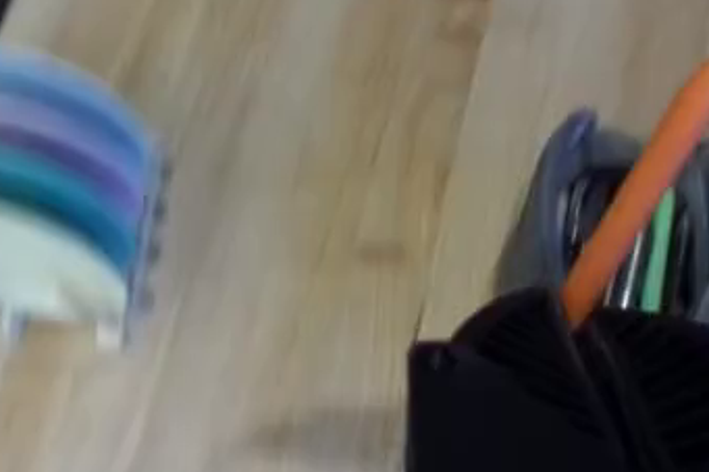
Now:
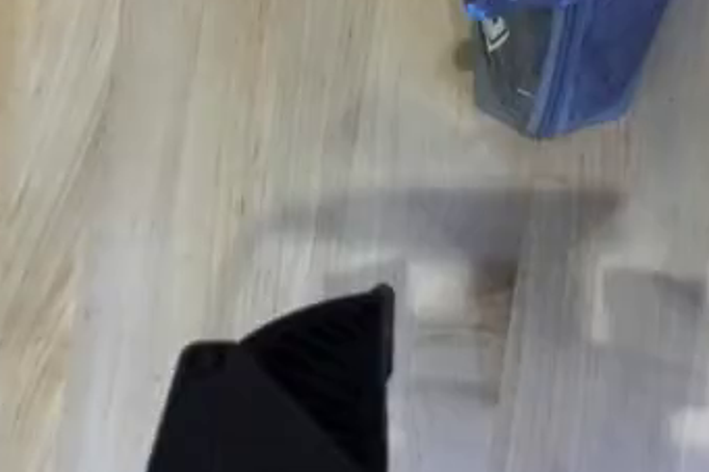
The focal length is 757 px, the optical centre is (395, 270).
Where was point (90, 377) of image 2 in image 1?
out of view
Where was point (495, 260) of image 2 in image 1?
out of view
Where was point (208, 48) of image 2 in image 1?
[229, 456]
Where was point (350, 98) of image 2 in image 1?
out of view
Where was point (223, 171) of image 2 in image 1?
out of view
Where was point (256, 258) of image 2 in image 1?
out of view
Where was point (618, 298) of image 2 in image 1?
out of view
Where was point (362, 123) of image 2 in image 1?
out of view
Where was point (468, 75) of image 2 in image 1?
out of view
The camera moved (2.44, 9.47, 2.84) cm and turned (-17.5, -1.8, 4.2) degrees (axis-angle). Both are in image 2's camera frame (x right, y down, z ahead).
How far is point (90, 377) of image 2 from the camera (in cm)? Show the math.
Same point in image 1: out of view, so can't triangulate
Depth ≈ 40.7 cm
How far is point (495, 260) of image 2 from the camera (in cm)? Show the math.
Same point in image 1: out of view, so can't triangulate
Depth ≈ 38.4 cm
